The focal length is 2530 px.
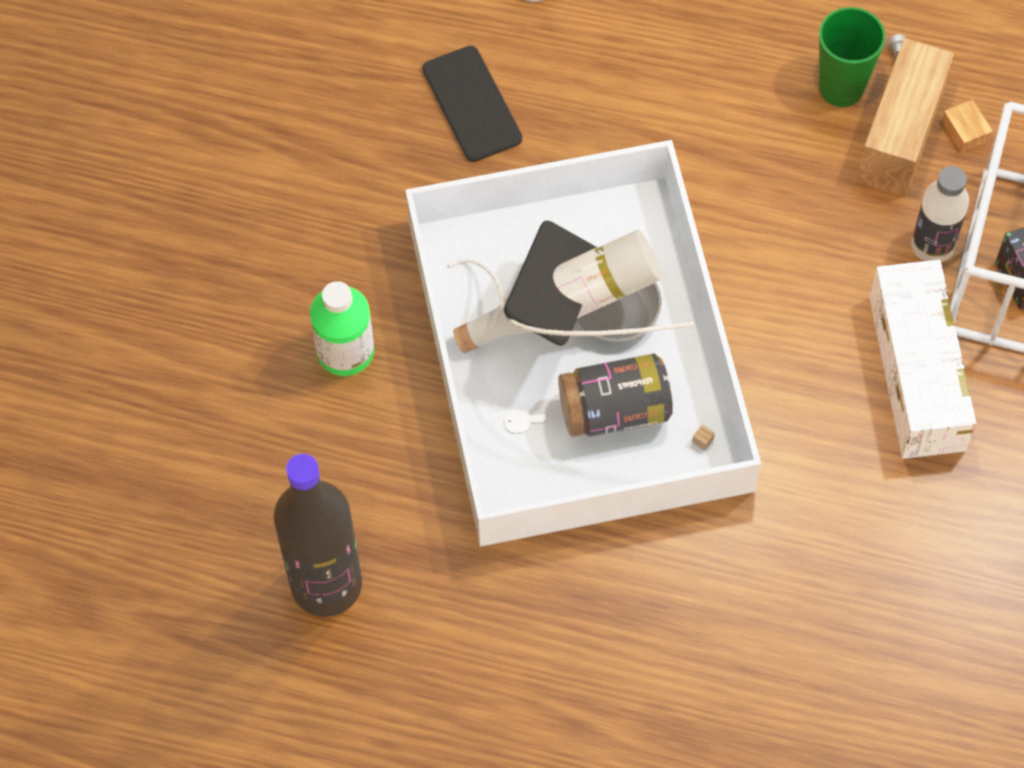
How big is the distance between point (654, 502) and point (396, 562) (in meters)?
0.280

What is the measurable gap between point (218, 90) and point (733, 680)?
0.916m

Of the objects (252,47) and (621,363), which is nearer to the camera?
(621,363)

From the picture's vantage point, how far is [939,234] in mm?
2757

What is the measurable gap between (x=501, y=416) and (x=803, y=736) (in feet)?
1.558

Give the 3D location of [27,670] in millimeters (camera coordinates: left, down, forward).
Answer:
(503, 297, 2619)

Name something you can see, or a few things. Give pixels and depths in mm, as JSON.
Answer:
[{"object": "box", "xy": [922, 359], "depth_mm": 2684}, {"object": "cup", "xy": [848, 54], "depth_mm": 2898}]

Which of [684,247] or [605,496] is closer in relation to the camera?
[605,496]

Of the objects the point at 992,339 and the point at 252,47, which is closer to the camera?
the point at 992,339

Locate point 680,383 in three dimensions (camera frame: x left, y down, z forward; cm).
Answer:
(-18.4, -0.1, 275.1)

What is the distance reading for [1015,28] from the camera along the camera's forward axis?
9.675 feet

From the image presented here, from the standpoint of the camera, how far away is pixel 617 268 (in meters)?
2.682

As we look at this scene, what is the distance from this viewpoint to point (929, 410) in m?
2.658

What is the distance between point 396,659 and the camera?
262.1 cm

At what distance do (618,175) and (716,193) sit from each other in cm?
11.5

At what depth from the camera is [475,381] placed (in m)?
2.755

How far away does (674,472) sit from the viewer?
270.6 cm

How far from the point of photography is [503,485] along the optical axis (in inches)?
106.35
